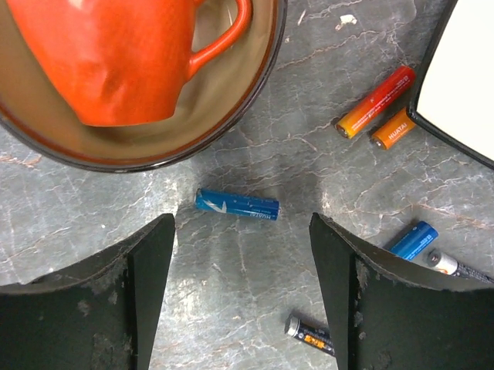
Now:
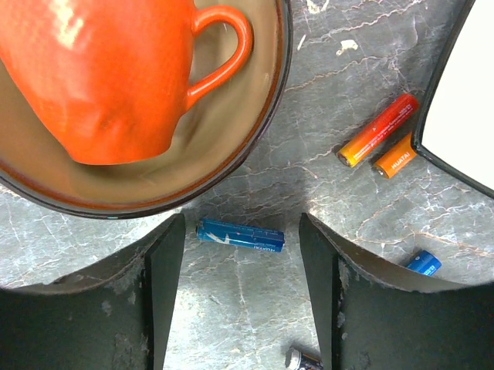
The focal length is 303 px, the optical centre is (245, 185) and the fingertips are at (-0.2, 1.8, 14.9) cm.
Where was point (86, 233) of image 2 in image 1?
[95, 203]
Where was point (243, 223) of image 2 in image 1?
[244, 193]
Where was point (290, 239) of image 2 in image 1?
[290, 209]
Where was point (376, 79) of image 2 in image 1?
[374, 52]
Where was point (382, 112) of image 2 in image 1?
[380, 85]
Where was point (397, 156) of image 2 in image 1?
[395, 127]
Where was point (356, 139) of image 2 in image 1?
[355, 110]
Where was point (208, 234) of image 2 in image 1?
[206, 202]
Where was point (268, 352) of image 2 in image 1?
[268, 320]
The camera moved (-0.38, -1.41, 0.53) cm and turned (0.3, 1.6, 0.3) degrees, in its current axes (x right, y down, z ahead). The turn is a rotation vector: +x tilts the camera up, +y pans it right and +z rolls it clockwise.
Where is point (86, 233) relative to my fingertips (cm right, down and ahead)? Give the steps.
Same point in image 1: (95, 203)
Lens distortion: small
Without the rotation = (95, 203) rotated by (-0.3, -1.6, -0.3) degrees = (84, 206)
Disparity in y = 206 - 233 = -27 px
Pixels from centre = 206 - 185 = 21 px
Depth = (focal length * move down - pixels from centre * move ahead) / disparity = (303 * (-1.41) - 21 * 0.53) / (-27) = (-427.23 - 11.13) / (-27) = -438.36 / (-27) = 16.2 cm
Right of the camera = (x - centre x) * depth / focal length = (86 - 245) * 16.2 / 303 = -8.5 cm
Down from the camera = (y - centre y) * depth / focal length = (233 - 185) * 16.2 / 303 = 2.6 cm
Offset = (right, down, depth) - fingertips = (-8.5, 2.6, 16.2) - (-0.2, 1.8, 14.9) = (-8.3, 0.8, 1.3) cm
Between the fingers? no
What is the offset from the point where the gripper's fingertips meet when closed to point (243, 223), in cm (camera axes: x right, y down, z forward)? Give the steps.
Same point in image 1: (244, 193)
Lens distortion: small
Without the rotation = (244, 193) rotated by (-0.3, -1.6, -0.3) degrees = (236, 195)
Disparity in y = 195 - 223 = -28 px
Pixels from centre = 195 - 185 = 10 px
Depth = (focal length * move down - pixels from centre * move ahead) / disparity = (303 * (-1.41) - 10 * 0.53) / (-28) = (-427.23 - 5.3) / (-28) = -432.53 / (-28) = 15.4 cm
Right of the camera = (x - centre x) * depth / focal length = (243 - 245) * 15.4 / 303 = -0.1 cm
Down from the camera = (y - centre y) * depth / focal length = (223 - 185) * 15.4 / 303 = 1.9 cm
Offset = (right, down, depth) - fingertips = (-0.1, 1.9, 15.4) - (-0.2, 1.8, 14.9) = (0.1, 0.1, 0.5) cm
Between the fingers? yes
